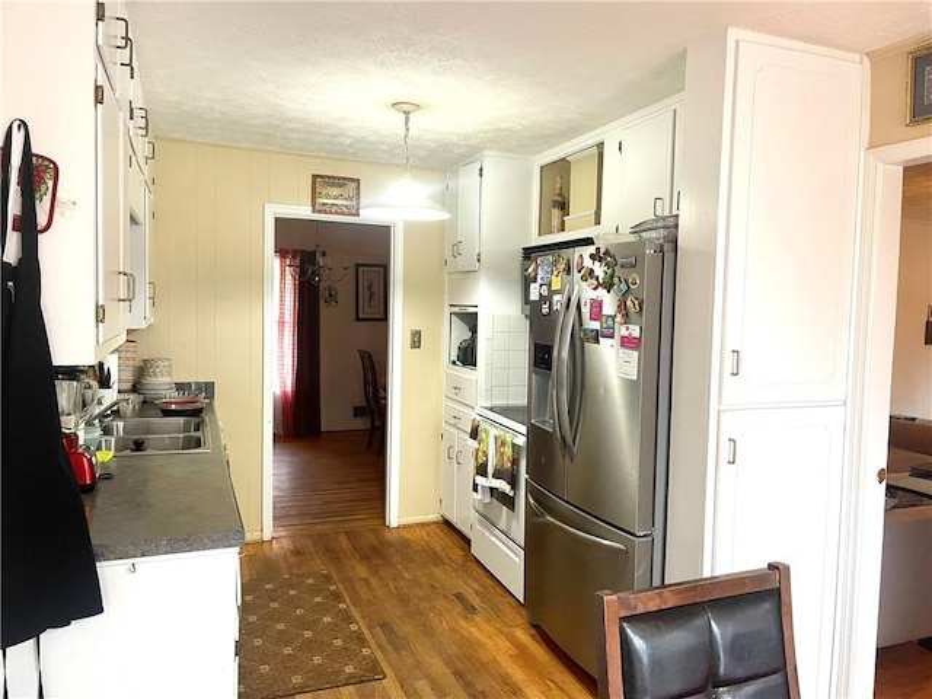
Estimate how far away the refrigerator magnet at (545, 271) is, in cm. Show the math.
Endpoints: (545, 256), (544, 284)
Physical size ≈ 12.4 cm
Apparent size = √((545 - 544)² + (284 - 256)²) = 28 px
Focal length ≈ 680 px
Depth = focal length × physical size / apparent size = 680 × 12.4 / 28 = 301.1 cm
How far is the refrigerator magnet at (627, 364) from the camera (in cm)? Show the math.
Endpoints: (627, 349), (627, 379)
Physical size ≈ 10.7 cm
Apparent size = 379 - 349 = 30 px
Depth = focal length × physical size / apparent size = 680 × 10.7 / 30 = 242.5 cm
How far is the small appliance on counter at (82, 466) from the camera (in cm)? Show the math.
Endpoints: (71, 432), (91, 492)
Physical size ≈ 18.1 cm
Apparent size = √((91 - 71)² + (492 - 432)²) = 63 px
Depth = focal length × physical size / apparent size = 680 × 18.1 / 63 = 195.4 cm
